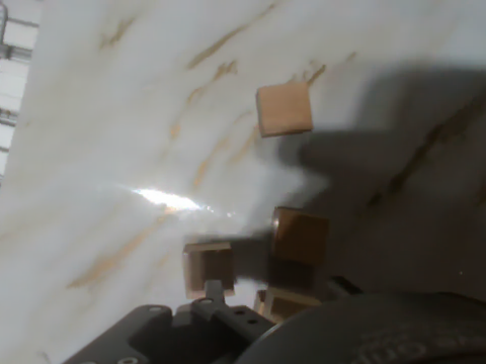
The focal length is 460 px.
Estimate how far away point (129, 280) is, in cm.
31.6
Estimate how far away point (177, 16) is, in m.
0.31
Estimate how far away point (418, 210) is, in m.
0.30
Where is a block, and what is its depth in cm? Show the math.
Location: (282, 99)
Edge pixels: (258, 112), (309, 106)
Size in the image = sqrt((309 - 258)^2 + (112 - 106)^2) = 51 px
Real size ≈ 3.1 cm
Depth = focal length * real size / size in the image = 460 * 3.1 / 51 = 28.0 cm
